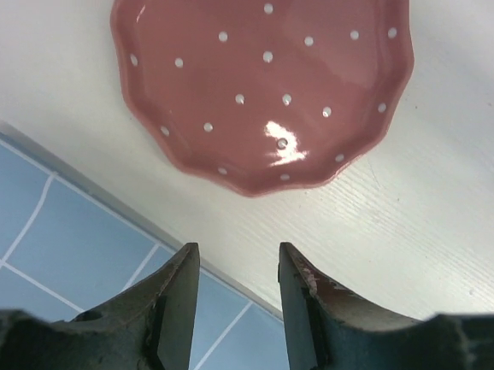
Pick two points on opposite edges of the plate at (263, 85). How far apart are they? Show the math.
True size ≈ 19.3 cm
Opposite edges: (123, 98), (399, 98)
Apparent size = 399 − 123 = 276 px
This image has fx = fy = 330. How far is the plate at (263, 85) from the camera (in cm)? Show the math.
Depth = focal length × true size / apparent size = 330 × 19.3 / 276 = 23.1 cm
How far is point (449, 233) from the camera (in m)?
0.267
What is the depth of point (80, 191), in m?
0.230
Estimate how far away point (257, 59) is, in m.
0.230
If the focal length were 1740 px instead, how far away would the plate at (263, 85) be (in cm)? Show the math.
Depth = focal length × true size / apparent size = 1740 × 19.3 / 276 = 121.7 cm
